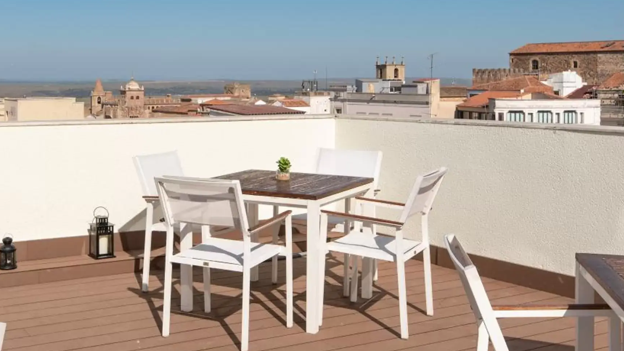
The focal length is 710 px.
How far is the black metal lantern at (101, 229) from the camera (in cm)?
477.0
